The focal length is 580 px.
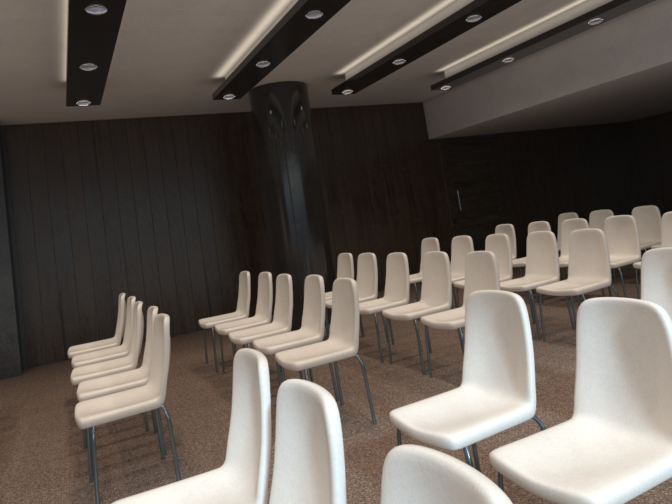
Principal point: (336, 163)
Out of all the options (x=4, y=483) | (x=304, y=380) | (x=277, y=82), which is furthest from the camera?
(x=277, y=82)

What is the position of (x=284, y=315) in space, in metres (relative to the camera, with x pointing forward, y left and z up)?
(5.00, 0.45, -1.33)

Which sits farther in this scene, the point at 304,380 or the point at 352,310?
the point at 352,310

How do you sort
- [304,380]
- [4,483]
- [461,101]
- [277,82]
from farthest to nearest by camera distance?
[461,101] > [277,82] > [4,483] > [304,380]

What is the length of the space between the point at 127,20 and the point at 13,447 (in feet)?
11.0

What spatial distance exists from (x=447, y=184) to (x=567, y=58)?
141 inches

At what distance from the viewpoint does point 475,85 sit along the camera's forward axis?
30.1 feet

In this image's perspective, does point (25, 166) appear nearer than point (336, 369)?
No

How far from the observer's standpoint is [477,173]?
10839 mm

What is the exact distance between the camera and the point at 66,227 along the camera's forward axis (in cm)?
771

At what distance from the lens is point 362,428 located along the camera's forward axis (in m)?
3.58

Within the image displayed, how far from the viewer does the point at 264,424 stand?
5.96 ft

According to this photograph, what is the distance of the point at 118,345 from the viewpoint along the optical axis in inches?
208

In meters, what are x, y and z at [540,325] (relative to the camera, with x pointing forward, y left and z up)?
(5.57, -1.98, -1.57)

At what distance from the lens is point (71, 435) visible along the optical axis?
4313 millimetres

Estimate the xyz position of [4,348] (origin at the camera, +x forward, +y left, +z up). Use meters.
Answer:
(6.88, 3.97, -2.21)

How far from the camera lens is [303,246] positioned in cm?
725

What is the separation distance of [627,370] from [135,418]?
3822 mm

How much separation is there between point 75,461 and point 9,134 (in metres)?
5.19

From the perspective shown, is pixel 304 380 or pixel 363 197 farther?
pixel 363 197

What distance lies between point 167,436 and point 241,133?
551 centimetres

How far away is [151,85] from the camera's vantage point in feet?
22.1

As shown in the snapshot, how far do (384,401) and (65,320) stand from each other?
5.27 metres
